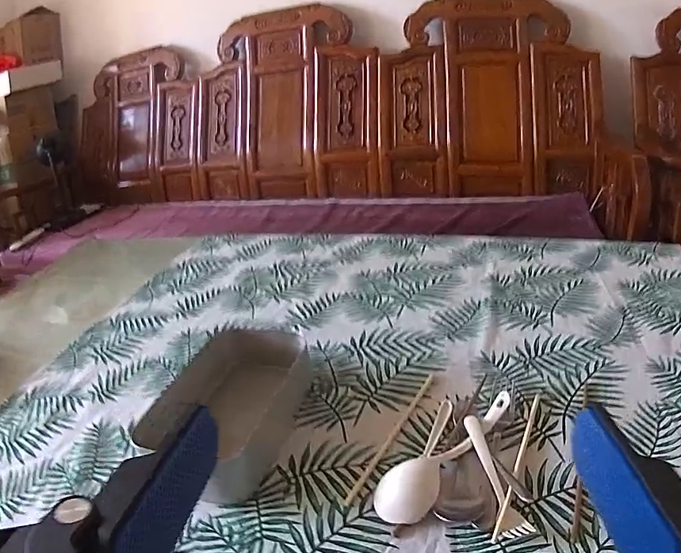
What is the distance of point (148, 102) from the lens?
1.826 metres

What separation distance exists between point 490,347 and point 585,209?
0.876 metres

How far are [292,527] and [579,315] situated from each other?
0.454 m

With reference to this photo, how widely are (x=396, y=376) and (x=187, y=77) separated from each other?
5.458ft

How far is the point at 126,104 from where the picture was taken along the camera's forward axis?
6.139 ft

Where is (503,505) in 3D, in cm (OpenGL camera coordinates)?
(12.7, -18.6, -34.8)

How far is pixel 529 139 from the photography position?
135.6 cm

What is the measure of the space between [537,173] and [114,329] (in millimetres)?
1224

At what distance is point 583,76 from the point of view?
1257 mm

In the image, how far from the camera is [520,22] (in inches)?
50.22

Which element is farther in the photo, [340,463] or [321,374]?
[321,374]

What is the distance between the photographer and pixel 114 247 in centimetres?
108.3

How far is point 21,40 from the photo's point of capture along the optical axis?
170.6cm

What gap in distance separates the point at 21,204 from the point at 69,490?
5.765 feet

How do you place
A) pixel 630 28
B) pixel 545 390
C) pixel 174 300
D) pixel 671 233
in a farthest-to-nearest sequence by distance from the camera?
1. pixel 630 28
2. pixel 671 233
3. pixel 174 300
4. pixel 545 390

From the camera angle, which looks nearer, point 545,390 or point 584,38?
point 545,390

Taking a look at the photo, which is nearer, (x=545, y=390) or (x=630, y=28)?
(x=545, y=390)

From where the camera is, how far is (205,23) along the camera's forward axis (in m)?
1.661

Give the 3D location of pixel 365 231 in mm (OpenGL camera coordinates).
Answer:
(66, 117, -1276)

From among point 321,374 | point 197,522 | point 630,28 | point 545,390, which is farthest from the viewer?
point 630,28

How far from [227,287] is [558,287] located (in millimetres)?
528

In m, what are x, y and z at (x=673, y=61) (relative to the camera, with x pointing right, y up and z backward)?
(0.999, 0.673, -1.133)

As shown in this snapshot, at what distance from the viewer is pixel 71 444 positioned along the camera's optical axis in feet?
1.567
